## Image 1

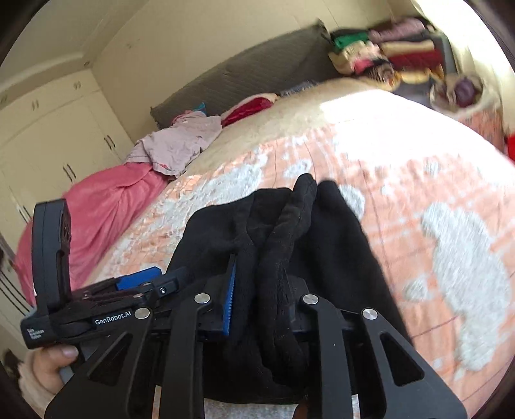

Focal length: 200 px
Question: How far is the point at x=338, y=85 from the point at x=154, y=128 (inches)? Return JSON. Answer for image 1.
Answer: {"value_in": 89.9}

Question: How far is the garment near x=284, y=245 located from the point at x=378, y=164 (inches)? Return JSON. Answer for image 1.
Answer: {"value_in": 9.5}

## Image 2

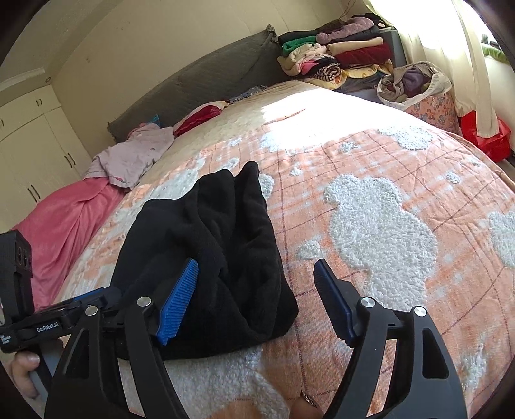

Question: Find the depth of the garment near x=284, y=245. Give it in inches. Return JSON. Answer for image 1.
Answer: {"value_in": 5.1}

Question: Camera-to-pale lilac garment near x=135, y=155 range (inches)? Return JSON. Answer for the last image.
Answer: {"value_in": 37.5}

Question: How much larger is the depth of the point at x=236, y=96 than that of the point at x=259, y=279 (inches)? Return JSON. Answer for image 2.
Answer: {"value_in": 60.1}

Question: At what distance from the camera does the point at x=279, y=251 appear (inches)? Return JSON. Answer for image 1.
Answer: {"value_in": 4.8}

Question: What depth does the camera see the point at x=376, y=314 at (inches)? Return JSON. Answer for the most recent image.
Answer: {"value_in": 2.3}

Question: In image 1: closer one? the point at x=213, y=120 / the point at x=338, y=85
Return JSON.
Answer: {"value": "point at x=338, y=85"}

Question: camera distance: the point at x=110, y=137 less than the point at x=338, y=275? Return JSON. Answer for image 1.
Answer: {"value": false}

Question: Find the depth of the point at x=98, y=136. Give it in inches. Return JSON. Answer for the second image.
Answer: {"value_in": 75.6}

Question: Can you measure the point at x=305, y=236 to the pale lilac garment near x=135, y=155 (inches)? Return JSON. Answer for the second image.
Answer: {"value_in": 44.4}

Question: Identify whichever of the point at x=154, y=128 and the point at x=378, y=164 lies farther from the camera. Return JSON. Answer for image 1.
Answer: {"value": "point at x=154, y=128"}

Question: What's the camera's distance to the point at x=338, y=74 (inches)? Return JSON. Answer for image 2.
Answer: {"value_in": 42.0}

